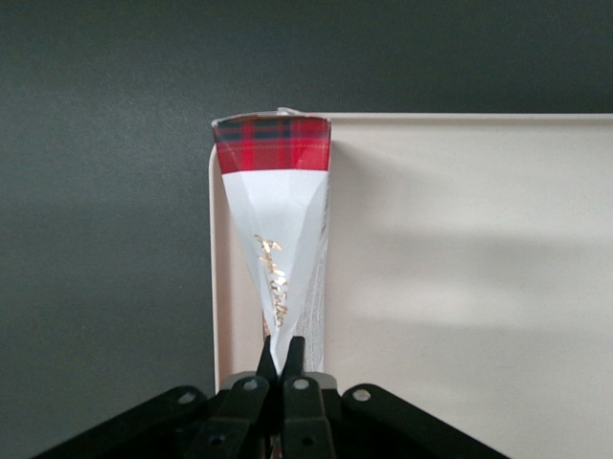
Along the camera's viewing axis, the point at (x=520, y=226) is 237 millimetres out.
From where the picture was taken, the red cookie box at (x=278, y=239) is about 139 millimetres away.
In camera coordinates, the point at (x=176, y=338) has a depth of 261 millimetres.
